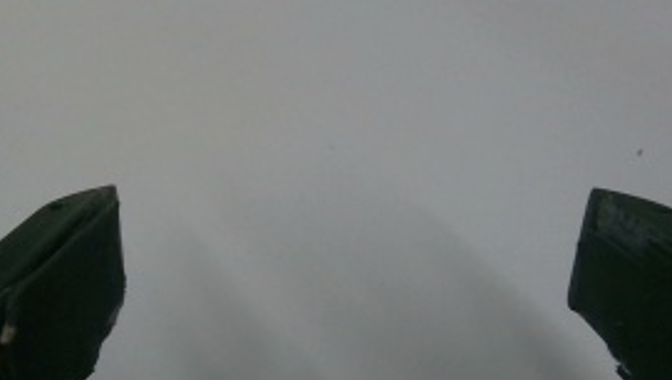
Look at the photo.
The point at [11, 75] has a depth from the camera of 22 centimetres.
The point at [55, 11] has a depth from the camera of 25 centimetres.
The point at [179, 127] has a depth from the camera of 21 centimetres.
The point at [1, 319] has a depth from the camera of 6 centimetres.
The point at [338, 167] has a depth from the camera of 20 centimetres.
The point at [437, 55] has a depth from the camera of 25 centimetres.
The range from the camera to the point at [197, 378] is 15 centimetres.
